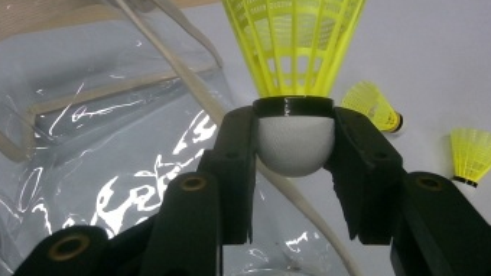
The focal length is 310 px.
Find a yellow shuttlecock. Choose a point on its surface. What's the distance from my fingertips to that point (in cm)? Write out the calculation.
Where the fingertips would meet: pixel (291, 132), depth ≈ 11.2 cm
Yellow shuttlecock: pixel (363, 100), depth ≈ 37.0 cm
Ahead = object depth - fingertip depth = 37.0 - 11.2 = 25.8 cm
Right of the fingertips ≈ 10.9 cm
Down from the fingertips ≈ -2.2 cm
Straight-line distance = sqrt(ahead^2 + right^2 + down^2) = sqrt(25.8^2 + 10.9^2 + (-2.2)^2) = 28.1 cm
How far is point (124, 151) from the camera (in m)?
0.318
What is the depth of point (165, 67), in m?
0.353
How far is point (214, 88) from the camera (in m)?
0.361
